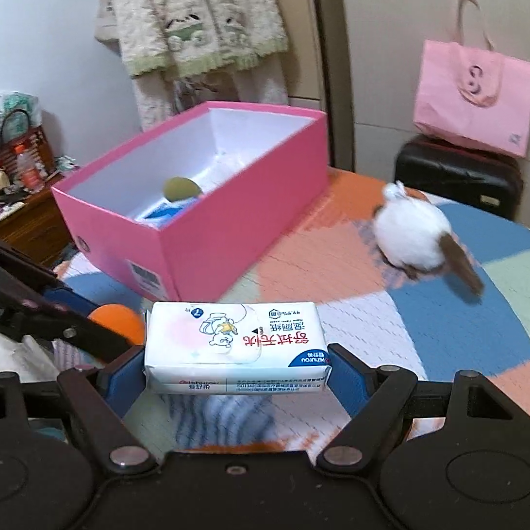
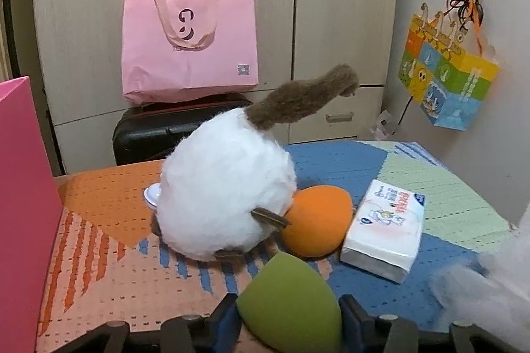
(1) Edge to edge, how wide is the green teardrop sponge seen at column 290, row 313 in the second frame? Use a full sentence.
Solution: In reality, the green teardrop sponge seen at column 290, row 313 in the second frame is 4.7 centimetres wide.
